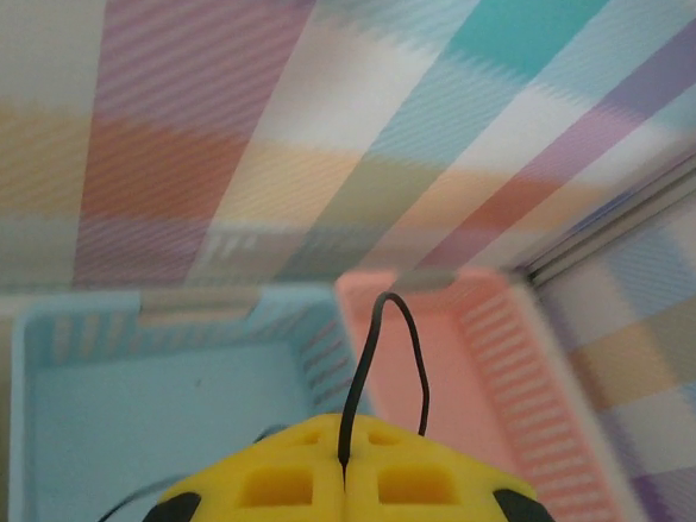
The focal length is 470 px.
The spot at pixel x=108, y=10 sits 8 inches from the camera.
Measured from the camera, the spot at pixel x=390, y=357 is 18 inches away.
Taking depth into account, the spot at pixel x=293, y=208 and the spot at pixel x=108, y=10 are 8 inches apart.
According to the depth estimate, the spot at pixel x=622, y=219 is 23 inches from the camera.
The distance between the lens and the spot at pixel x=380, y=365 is 18 inches.
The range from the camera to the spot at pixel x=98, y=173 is 11 inches.
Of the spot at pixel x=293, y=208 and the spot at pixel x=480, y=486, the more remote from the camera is the spot at pixel x=293, y=208.
